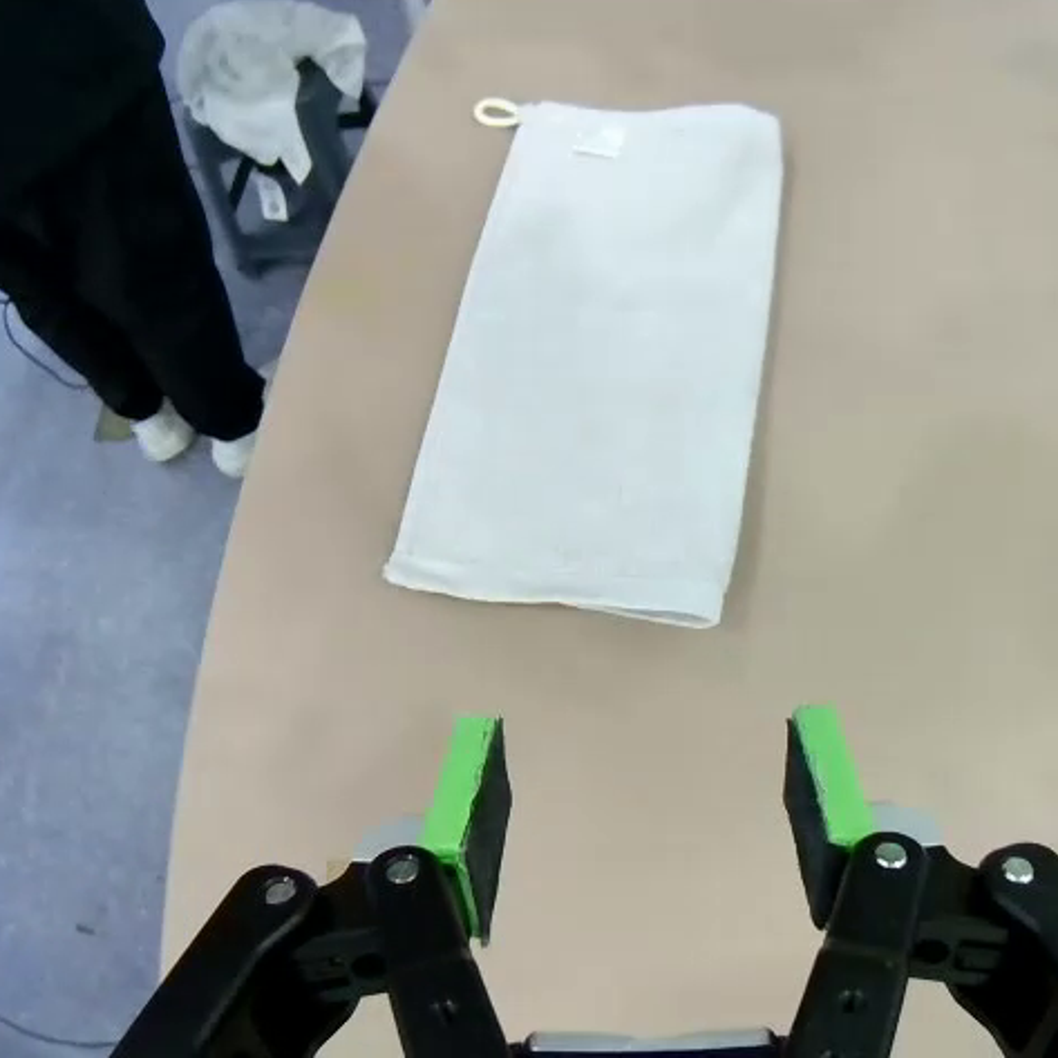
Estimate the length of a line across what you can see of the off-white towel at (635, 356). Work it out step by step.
True size ≈ 17.8 cm
Edges: (455, 330), (759, 374)
Size in the image = √((759 − 455)² + (374 − 330)²) = 307 px
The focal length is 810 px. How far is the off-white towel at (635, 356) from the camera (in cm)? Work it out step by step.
Distance from the camera = focal length × true size ÷ size in the image = 810 × 17.8 ÷ 307 = 47.0 cm
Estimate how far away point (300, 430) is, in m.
0.437
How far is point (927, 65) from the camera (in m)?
0.545
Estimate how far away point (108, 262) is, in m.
0.790
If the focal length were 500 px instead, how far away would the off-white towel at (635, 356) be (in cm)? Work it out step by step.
Distance from the camera = focal length × true size ÷ size in the image = 500 × 17.8 ÷ 307 = 29.0 cm
